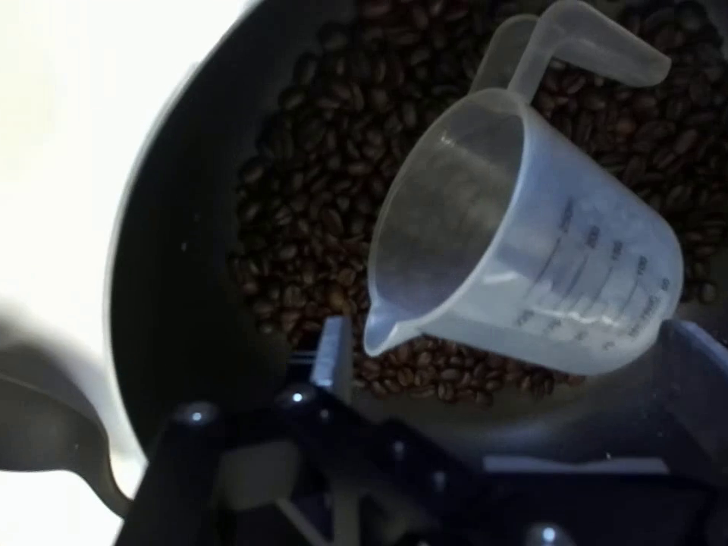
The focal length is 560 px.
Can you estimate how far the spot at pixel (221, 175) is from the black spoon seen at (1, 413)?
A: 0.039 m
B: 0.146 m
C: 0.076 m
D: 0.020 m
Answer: B
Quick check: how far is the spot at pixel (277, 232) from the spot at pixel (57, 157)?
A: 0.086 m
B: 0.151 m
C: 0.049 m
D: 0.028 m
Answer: A
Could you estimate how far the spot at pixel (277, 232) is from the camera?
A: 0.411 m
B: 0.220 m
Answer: B
